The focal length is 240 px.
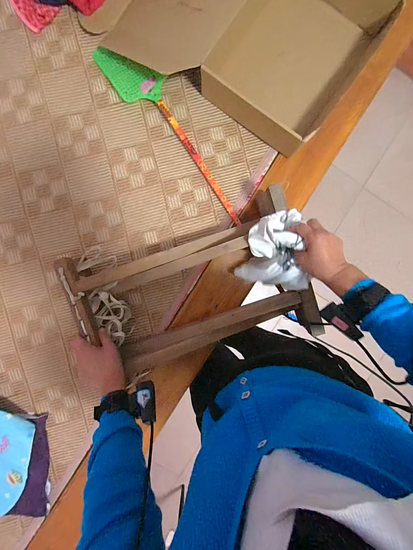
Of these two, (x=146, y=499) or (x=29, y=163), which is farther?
(x=29, y=163)

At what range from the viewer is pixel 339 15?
54.8cm

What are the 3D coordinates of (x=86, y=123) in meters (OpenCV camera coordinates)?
(-0.287, -0.362, 0.576)

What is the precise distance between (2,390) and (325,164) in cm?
96.7

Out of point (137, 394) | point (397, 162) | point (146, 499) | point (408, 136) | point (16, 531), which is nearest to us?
point (146, 499)

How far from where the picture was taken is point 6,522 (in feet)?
1.97

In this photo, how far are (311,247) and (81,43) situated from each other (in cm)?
69.5

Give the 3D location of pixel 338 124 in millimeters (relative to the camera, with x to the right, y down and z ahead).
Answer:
(310, -355, 569)

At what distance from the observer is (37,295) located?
0.59 m

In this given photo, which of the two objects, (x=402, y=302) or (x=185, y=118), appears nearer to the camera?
(x=402, y=302)

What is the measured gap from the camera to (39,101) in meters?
0.56

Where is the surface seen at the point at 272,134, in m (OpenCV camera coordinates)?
(0.159, -0.339, 0.583)

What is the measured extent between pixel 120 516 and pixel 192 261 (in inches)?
16.22

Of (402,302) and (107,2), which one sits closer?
(402,302)

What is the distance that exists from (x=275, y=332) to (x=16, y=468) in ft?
2.42

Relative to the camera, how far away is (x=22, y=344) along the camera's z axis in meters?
0.59

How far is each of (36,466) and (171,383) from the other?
0.37m

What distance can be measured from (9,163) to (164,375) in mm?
628

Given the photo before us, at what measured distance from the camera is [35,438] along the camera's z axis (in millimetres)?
574

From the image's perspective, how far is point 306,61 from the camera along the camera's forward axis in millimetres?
567

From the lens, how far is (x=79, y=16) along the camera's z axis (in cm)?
55.0

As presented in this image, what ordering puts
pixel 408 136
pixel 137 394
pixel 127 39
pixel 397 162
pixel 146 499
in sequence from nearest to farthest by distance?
pixel 146 499
pixel 137 394
pixel 127 39
pixel 408 136
pixel 397 162

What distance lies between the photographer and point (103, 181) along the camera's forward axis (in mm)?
582
